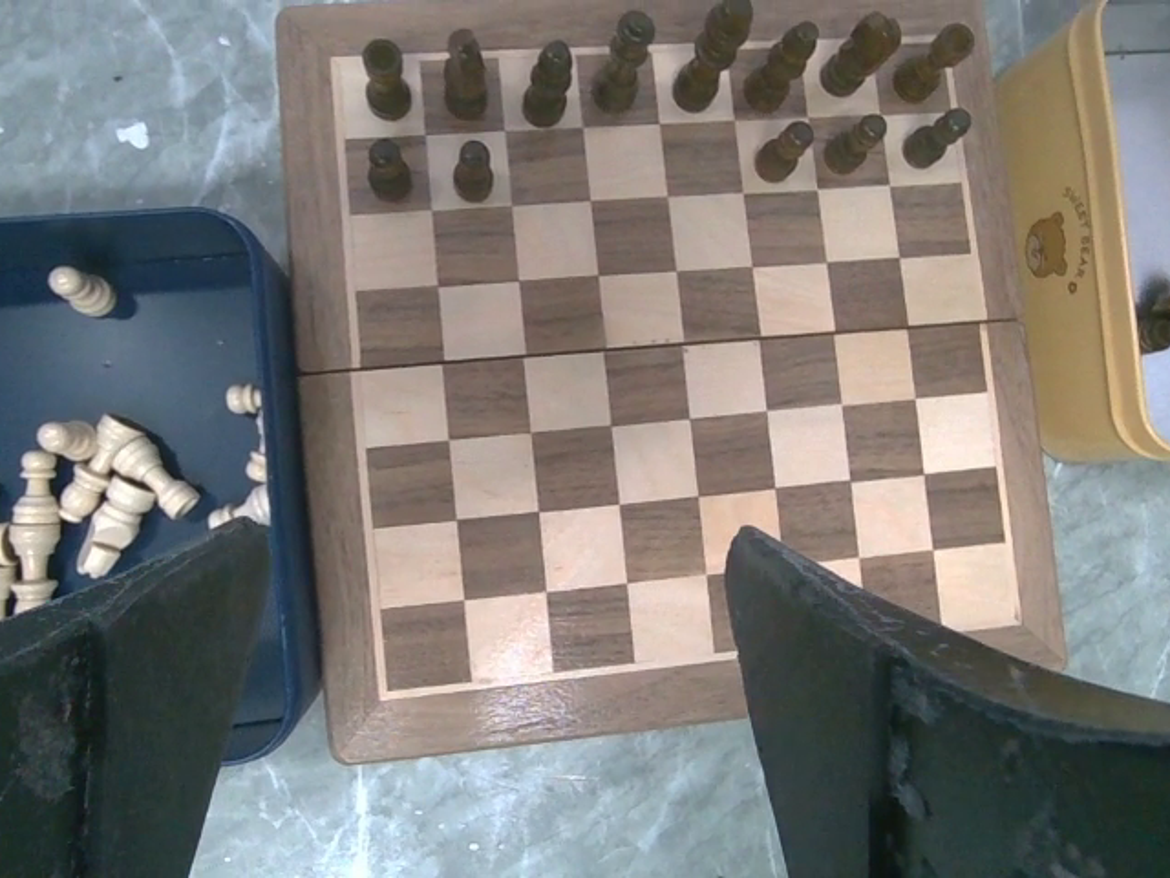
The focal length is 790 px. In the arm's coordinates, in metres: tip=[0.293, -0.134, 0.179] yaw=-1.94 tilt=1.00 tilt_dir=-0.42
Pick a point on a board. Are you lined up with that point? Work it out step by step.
Board: at (649, 355)
Going straight down, the gripper lands at: (477, 532)
Gap right in the picture ≈ 0.065 m
Gap up in the picture ≈ 0.068 m
Picture right, in the arm's axes = (cos(yaw), sin(yaw)) = (cos(-1.94), sin(-1.94)) = (-0.361, -0.933)
Picture up, in the arm's axes = (-sin(yaw), cos(yaw)) = (0.933, -0.361)
Move = gap right · picture right + gap up · picture up = 0.065 · (-0.361, -0.933) + 0.068 · (0.933, -0.361) = (0.040, -0.085) m
New position = tip + move = (0.293, -0.134) + (0.040, -0.085) = (0.333, -0.219) m
Distance to move = √(0.040² + (-0.085)²) = 0.094 m
Lined up (within 0.02 m)? 0.094 ≥ 0.02, so no
